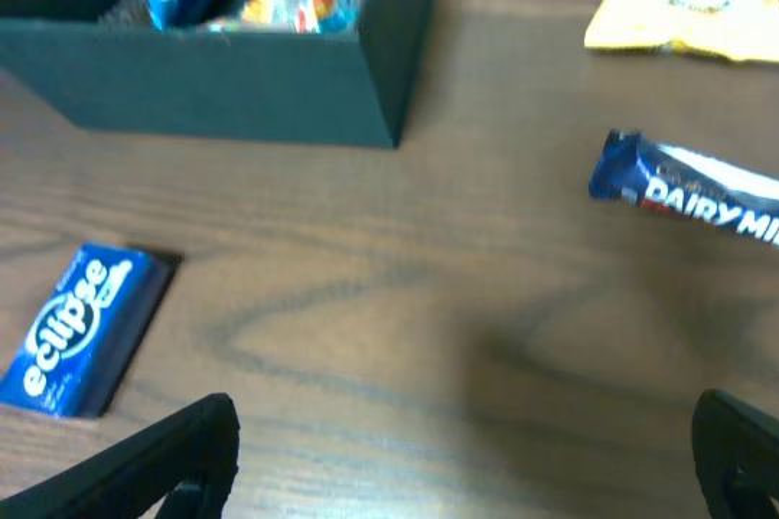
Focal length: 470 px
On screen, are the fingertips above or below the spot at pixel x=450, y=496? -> The fingertips appear above the spot at pixel x=450, y=496 in the picture.
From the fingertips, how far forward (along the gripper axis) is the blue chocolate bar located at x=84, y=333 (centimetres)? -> Roughly 9.9 centimetres ahead of the tips.
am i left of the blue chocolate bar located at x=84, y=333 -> no
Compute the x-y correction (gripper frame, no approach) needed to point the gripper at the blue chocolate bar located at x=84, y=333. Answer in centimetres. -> Move 16.6 centimetres to the left and 4.5 centimetres down.
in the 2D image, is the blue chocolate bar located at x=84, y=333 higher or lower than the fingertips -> The blue chocolate bar located at x=84, y=333 is higher in the 2D image.
